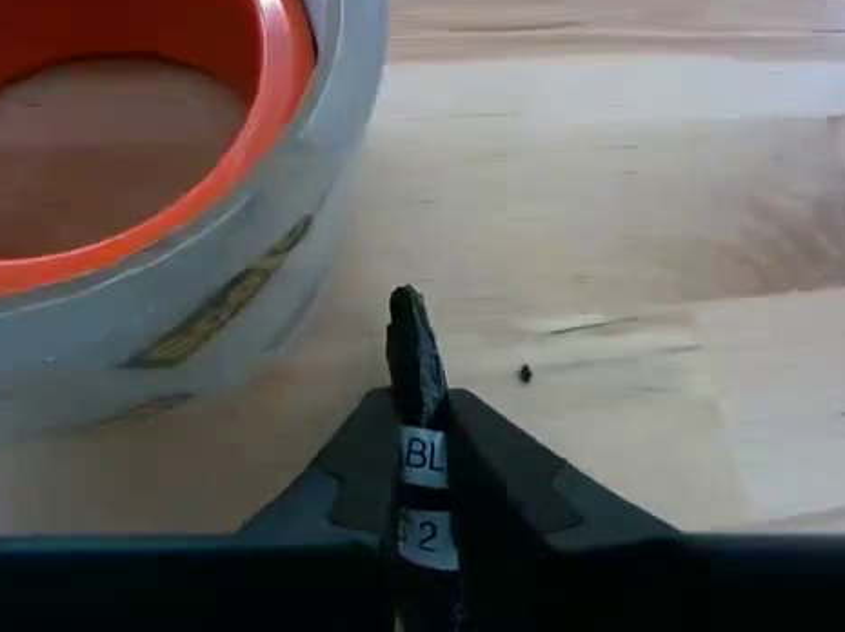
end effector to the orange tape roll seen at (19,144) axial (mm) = 22
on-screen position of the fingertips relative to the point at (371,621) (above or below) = above
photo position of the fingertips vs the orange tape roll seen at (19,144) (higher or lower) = lower
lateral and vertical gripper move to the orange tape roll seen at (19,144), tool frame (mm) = left by 78, up by 47
